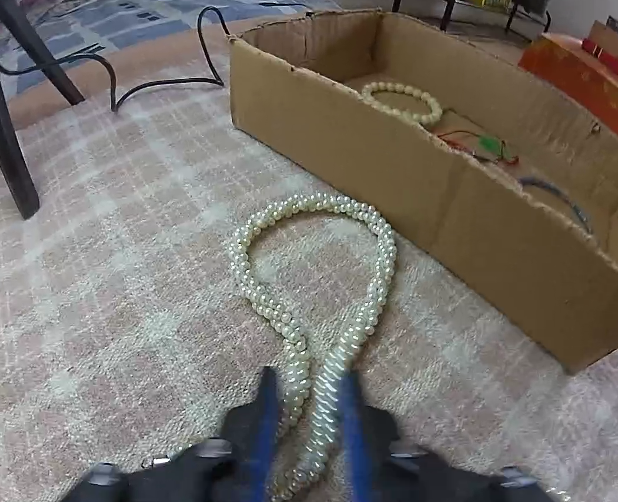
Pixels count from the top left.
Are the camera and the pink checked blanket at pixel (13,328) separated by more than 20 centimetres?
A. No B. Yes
A
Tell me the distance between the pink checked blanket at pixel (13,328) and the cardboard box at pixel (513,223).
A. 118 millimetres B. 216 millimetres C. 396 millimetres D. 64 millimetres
B
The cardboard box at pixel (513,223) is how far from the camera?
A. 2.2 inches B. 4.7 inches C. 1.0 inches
B
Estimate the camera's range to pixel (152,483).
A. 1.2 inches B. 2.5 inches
B
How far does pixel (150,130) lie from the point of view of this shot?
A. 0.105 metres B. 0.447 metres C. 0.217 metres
C
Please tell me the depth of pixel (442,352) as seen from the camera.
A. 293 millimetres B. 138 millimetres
B
